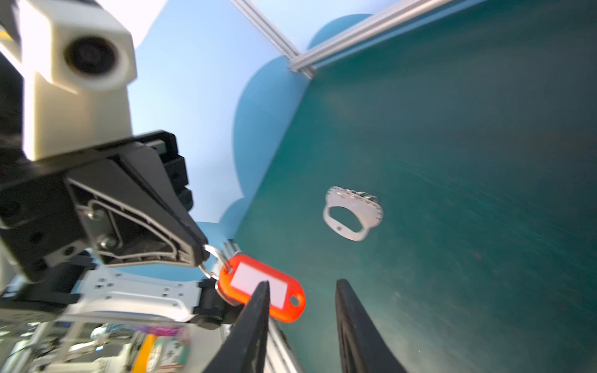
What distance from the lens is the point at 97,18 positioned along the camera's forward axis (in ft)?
0.30

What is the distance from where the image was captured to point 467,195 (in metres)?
0.29

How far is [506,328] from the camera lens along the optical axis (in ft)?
0.72

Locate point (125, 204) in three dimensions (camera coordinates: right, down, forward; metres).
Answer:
(-0.088, 0.017, 0.105)

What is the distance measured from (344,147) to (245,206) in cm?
48.5

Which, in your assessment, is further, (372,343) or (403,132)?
(403,132)

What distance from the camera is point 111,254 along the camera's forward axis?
116 millimetres

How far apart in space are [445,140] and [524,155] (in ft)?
0.32

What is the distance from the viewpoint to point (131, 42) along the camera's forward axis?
10.2 centimetres

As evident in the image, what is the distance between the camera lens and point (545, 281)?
21.3 centimetres

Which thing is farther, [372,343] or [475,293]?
[475,293]

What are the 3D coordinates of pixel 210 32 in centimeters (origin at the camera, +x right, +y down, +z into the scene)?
(-29.9, -42.6, 69.2)

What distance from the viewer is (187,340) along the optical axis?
693 mm

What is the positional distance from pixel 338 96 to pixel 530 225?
514 mm

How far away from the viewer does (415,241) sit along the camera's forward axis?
12.52 inches

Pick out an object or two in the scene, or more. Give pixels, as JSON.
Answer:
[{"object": "keys", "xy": [247, 276]}, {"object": "keyring", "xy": [215, 257]}]

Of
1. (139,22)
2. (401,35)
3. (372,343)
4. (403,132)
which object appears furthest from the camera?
(139,22)

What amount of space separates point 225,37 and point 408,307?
845 mm
